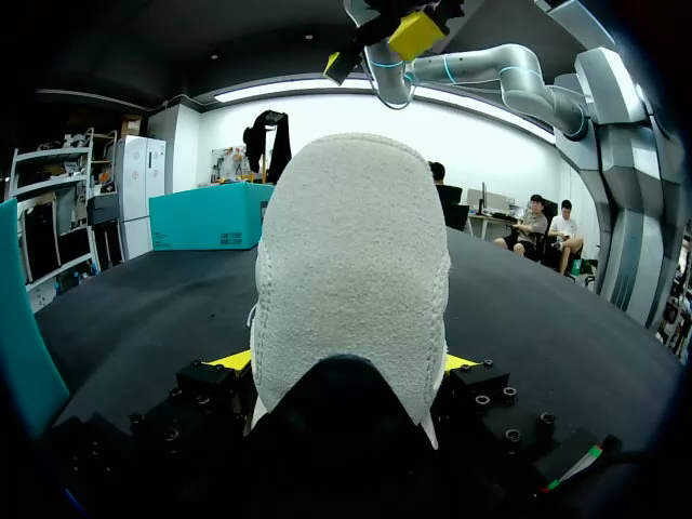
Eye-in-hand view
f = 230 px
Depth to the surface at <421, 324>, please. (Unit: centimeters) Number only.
6.5
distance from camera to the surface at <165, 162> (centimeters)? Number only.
233.4
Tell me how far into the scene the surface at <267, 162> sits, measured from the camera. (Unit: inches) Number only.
103.9
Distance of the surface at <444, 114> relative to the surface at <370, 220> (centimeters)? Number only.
387.8
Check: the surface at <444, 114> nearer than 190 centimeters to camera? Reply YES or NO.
NO
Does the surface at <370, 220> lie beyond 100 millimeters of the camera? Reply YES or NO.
NO
